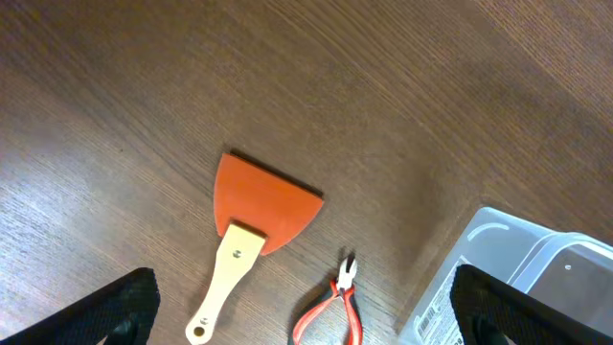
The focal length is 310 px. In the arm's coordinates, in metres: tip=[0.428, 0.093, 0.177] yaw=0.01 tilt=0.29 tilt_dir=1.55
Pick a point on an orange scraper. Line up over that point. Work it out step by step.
Orange scraper: at (266, 209)
Spot straight below the gripper: (304, 176)
Offset right in the image ≈ -0.034 m
Offset up in the image ≈ -0.029 m
Image right, in the arm's axes = (cos(yaw), sin(yaw)) = (cos(0.01), sin(0.01)) = (1.000, 0.010)
Image up, in the arm's axes = (-sin(yaw), cos(yaw)) = (-0.010, 1.000)
Move = offset right * image right + offset up * image up = -0.034 * (1.000, 0.010) + (-0.029) * (-0.010, 1.000) = (-0.034, -0.029) m
New position = tip + move = (0.428, 0.093) + (-0.034, -0.029) = (0.394, 0.064) m
Length of the move = sqrt((-0.034)^2 + (-0.029)^2) = 0.045 m
Lined up to begin with (within 0.02 m)? 0.045 >= 0.02, so no
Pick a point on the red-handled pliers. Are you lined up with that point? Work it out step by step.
Red-handled pliers: at (341, 286)
Spot straight below the gripper: (304, 176)
Offset right in the image ≈ 0.035 m
Offset up in the image ≈ -0.103 m
Image right, in the arm's axes = (cos(yaw), sin(yaw)) = (cos(0.01), sin(0.01)) = (1.000, 0.010)
Image up, in the arm's axes = (-sin(yaw), cos(yaw)) = (-0.010, 1.000)
Move = offset right * image right + offset up * image up = 0.035 * (1.000, 0.010) + (-0.103) * (-0.010, 1.000) = (0.036, -0.103) m
New position = tip + move = (0.428, 0.093) + (0.036, -0.103) = (0.464, -0.010) m
Length of the move = sqrt(0.036^2 + (-0.103)^2) = 0.109 m
Lined up (within 0.02 m)? 0.109 >= 0.02, so no
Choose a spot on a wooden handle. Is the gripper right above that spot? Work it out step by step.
Wooden handle: at (241, 244)
Spot straight below the gripper: (304, 176)
Offset right in the image ≈ -0.056 m
Offset up in the image ≈ -0.059 m
Image right, in the arm's axes = (cos(yaw), sin(yaw)) = (cos(0.01), sin(0.01)) = (1.000, 0.010)
Image up, in the arm's axes = (-sin(yaw), cos(yaw)) = (-0.010, 1.000)
Move = offset right * image right + offset up * image up = -0.056 * (1.000, 0.010) + (-0.059) * (-0.010, 1.000) = (-0.055, -0.060) m
New position = tip + move = (0.428, 0.093) + (-0.055, -0.060) = (0.373, 0.033) m
Length of the move = sqrt((-0.055)^2 + (-0.060)^2) = 0.081 m
Lined up (within 0.02 m)? 0.081 >= 0.02, so no
